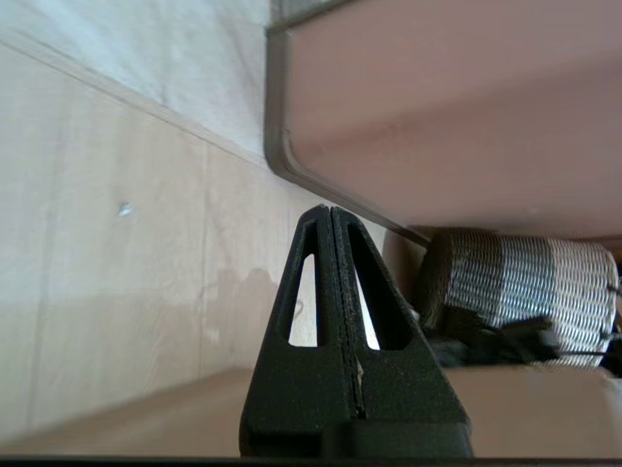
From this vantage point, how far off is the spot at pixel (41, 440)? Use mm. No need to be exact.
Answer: 289mm
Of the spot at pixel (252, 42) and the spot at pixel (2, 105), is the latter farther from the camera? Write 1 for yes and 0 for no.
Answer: 0
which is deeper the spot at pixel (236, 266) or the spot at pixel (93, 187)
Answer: the spot at pixel (236, 266)
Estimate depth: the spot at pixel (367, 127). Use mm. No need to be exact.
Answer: 493mm
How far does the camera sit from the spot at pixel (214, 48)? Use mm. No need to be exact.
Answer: 458mm
